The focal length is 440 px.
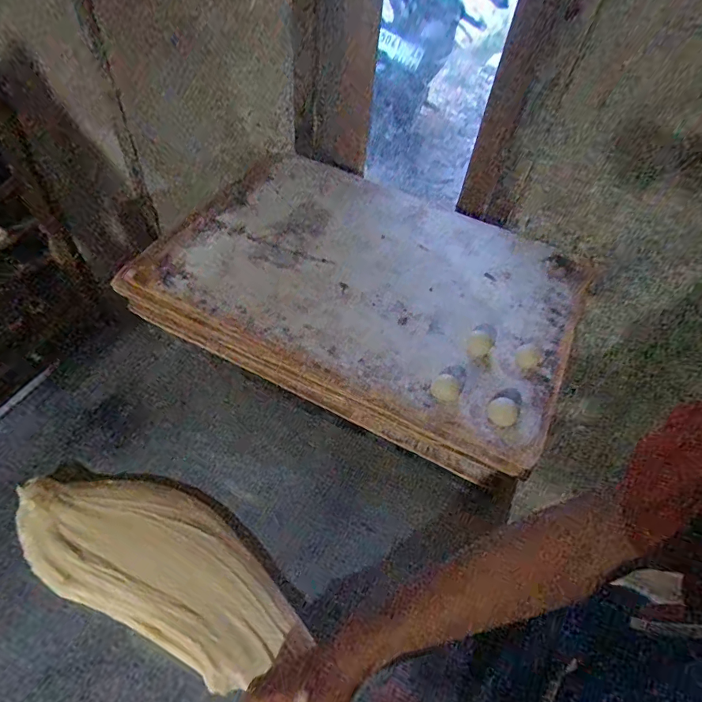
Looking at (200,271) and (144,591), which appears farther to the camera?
(200,271)

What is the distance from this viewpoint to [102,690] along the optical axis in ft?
1.338

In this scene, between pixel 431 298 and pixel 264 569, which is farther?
pixel 431 298

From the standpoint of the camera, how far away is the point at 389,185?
3.348ft

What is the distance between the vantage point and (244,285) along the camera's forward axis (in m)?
0.649

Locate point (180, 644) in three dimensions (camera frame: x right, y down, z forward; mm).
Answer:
(-160, 275, 417)

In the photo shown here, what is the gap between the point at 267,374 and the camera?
625mm

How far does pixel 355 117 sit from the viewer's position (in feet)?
2.858

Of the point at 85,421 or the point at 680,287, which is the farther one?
the point at 680,287

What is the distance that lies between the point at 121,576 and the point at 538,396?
19.96 inches

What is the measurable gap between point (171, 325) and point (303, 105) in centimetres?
51.3

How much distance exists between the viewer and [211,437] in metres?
0.583

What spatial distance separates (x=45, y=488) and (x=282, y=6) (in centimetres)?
79.3

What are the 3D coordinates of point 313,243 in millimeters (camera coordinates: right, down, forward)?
(-60, -171, 706)

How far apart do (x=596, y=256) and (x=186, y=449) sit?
2.332ft

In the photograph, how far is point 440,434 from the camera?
0.525m

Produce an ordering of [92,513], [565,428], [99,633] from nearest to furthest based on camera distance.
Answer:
1. [99,633]
2. [92,513]
3. [565,428]

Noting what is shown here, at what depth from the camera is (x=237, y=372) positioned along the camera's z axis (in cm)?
63.7

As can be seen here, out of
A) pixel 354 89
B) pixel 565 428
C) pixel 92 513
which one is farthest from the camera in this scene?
pixel 354 89

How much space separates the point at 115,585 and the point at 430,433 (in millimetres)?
365

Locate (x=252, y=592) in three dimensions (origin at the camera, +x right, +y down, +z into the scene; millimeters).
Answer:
(-100, 244, 449)

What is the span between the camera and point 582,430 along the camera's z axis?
533mm

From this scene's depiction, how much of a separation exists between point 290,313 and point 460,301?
24.8 cm
